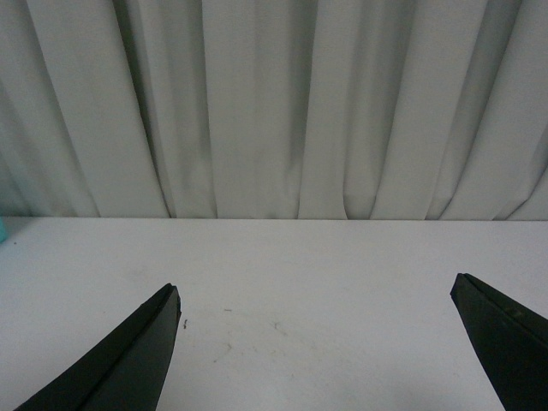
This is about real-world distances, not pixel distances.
Measured point to point, the spot at x=300, y=283 and the spot at x=288, y=197 are 171 mm apart.
The spot at x=288, y=197 has a depth from the camera of 597 mm.
The nearer to the camera, of the spot at x=71, y=386 and the spot at x=317, y=257, is the spot at x=71, y=386.
Measured point to point, the spot at x=525, y=384 and the spot at x=276, y=346 are 345 mm apart.
Of the spot at x=276, y=346 and the spot at x=525, y=384, the one nearer the lens is the spot at x=525, y=384.
